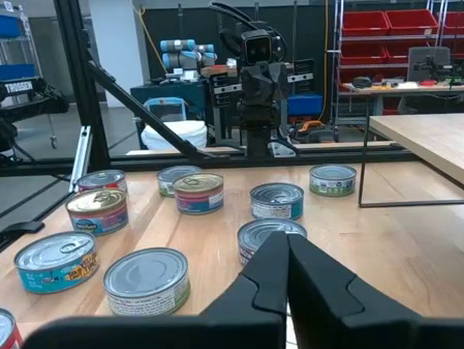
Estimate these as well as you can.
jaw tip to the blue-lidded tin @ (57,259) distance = 37 cm
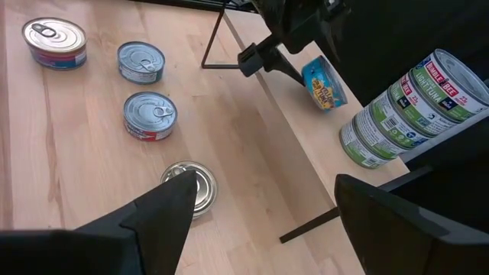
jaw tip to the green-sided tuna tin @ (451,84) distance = 26 cm
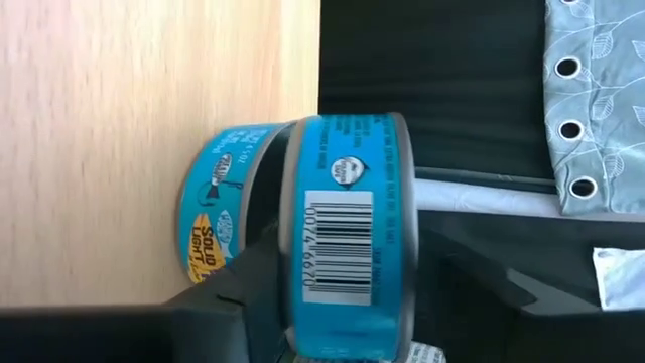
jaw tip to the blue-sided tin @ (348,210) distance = 3 cm
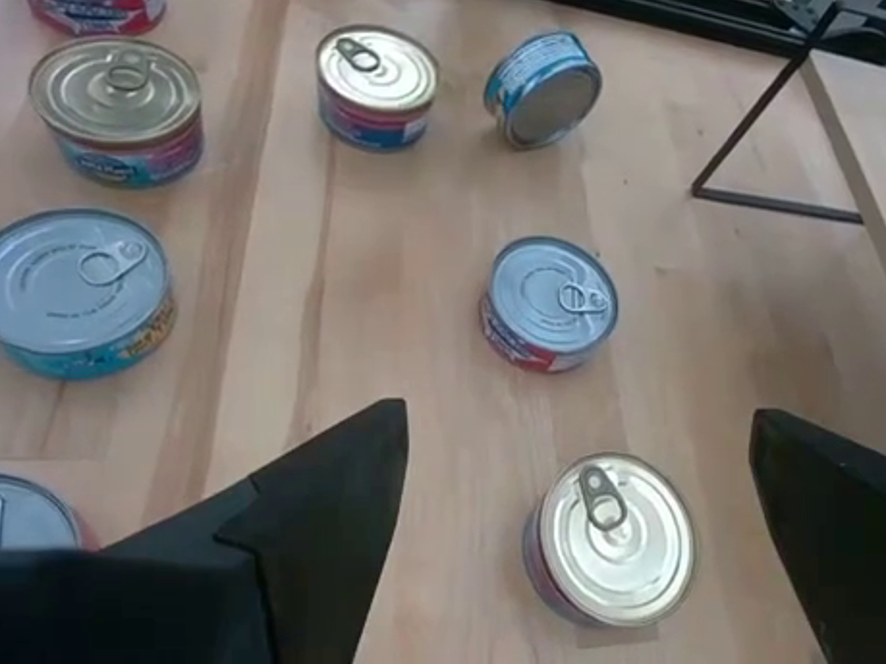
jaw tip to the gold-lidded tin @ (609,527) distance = 22 cm
